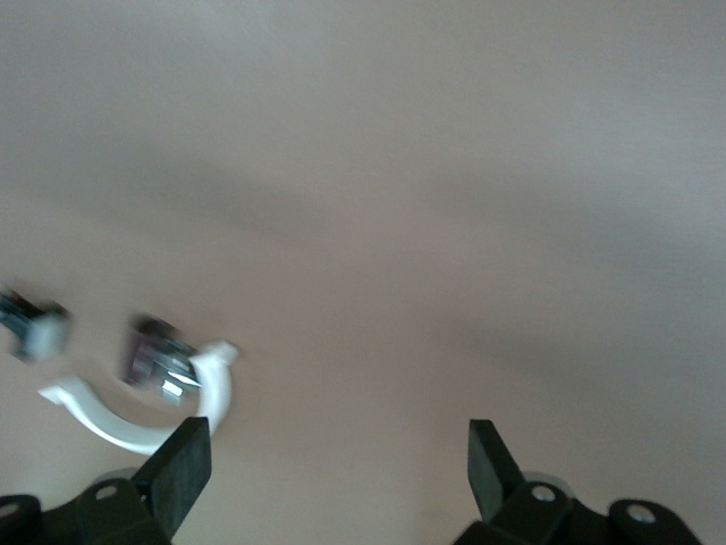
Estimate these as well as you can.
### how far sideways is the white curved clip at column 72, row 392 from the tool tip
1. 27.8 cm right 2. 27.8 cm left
2

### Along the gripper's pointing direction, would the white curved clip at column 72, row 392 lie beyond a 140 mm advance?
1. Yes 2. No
1

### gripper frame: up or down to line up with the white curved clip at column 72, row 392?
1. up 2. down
2

